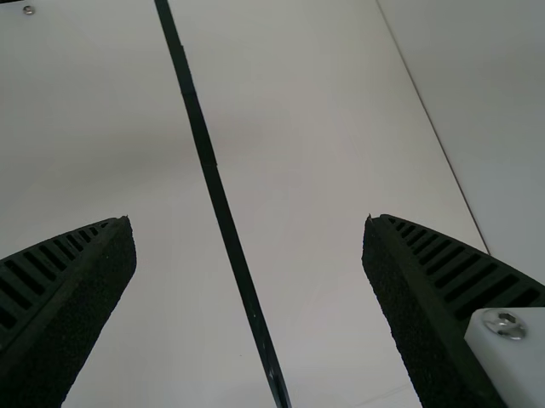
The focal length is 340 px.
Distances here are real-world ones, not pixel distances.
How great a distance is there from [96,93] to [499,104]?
18.82 inches

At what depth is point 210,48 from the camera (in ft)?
1.49

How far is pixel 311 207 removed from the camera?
417mm

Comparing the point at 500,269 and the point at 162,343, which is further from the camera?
the point at 162,343

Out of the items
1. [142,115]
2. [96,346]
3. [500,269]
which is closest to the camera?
[500,269]

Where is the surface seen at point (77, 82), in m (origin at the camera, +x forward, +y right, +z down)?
(0.420, -0.248, -0.154)

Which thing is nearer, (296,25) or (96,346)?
(96,346)

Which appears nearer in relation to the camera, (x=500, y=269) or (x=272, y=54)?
(x=500, y=269)

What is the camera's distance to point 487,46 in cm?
36.1

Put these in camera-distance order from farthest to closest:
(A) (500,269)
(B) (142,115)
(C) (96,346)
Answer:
(B) (142,115), (C) (96,346), (A) (500,269)

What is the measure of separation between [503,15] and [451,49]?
0.231 ft

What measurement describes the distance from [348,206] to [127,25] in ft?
1.25

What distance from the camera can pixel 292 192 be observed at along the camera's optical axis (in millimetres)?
419

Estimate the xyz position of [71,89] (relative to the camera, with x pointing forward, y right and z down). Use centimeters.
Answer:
(41.7, -25.3, -14.4)

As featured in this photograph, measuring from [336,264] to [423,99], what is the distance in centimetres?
27.0

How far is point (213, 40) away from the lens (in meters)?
0.46

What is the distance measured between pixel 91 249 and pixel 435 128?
1.577 ft

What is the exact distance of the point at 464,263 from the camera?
82mm

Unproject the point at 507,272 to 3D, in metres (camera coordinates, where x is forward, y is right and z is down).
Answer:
(0.077, 0.054, 0.016)

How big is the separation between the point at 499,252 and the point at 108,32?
1.916ft

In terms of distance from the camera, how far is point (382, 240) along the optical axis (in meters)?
0.10

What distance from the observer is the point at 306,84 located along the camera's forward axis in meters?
0.46

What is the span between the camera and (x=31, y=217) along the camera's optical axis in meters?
0.38
